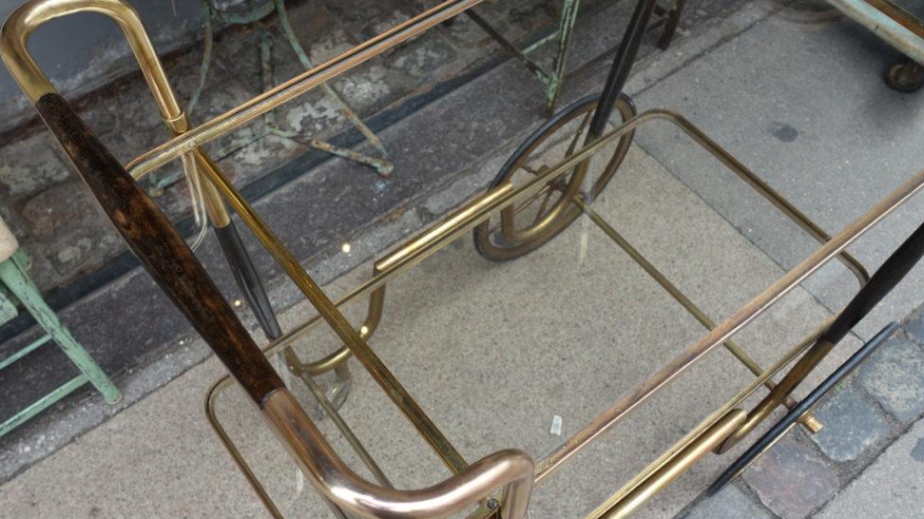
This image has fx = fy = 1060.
A string stretched from the green metal table base at (267, 70) to the dark wooden handle grip at (160, 250) would measure 4 feet.
By my estimate, the green metal table base at (267, 70) is 6 feet from the camera.
Relative to the camera, the surface at (573, 325) is deeper than the curved brass handle at (233, 332) by 3 feet.
The distance from the camera to the dark wooden handle grip is 3 feet.
In terms of distance to the camera, between the surface at (546, 325) and the surface at (859, 121) the larger belongs to the surface at (859, 121).
The distance of the curved brass handle at (233, 332) from the surface at (859, 121) is about 5 feet.
